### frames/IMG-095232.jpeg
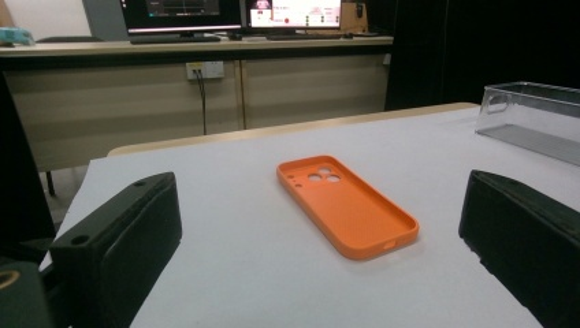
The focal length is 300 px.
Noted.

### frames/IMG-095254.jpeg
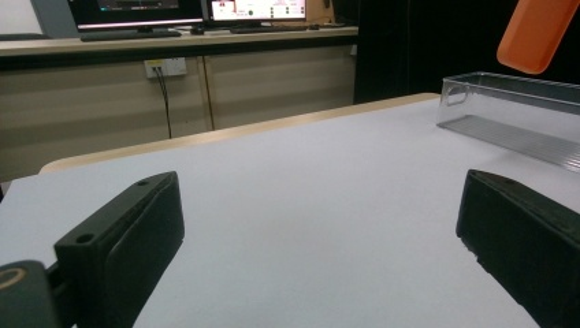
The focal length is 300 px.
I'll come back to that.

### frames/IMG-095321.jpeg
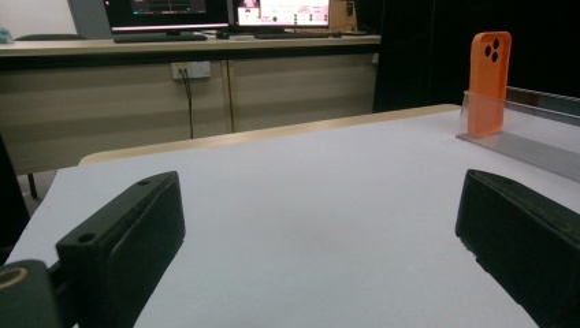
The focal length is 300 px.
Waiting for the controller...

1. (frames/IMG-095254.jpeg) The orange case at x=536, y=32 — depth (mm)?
321 mm.
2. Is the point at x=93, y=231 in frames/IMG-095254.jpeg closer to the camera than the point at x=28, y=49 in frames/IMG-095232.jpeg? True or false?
True.
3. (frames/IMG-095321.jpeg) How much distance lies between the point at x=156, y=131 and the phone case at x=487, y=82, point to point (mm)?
1330 mm.
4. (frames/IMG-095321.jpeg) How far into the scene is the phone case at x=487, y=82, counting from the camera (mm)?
443 mm.
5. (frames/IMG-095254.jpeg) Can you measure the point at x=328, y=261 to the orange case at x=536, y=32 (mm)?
339 mm.
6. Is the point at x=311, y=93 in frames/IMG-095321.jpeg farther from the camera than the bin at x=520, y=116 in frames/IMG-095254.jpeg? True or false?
True.
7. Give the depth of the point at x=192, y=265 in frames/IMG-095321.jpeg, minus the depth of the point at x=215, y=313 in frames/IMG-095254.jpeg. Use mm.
43 mm.
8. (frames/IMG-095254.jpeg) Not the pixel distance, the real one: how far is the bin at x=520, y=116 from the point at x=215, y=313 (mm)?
402 mm.
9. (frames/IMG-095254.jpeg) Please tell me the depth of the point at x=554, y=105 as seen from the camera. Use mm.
329 mm.
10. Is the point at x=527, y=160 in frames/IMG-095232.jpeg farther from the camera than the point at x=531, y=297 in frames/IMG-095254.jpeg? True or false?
True.
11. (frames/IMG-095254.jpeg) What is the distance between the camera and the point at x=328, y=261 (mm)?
215 mm.
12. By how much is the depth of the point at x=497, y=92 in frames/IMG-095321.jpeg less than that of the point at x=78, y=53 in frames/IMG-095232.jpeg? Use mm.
697 mm.
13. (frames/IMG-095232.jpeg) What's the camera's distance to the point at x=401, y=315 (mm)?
178 mm.
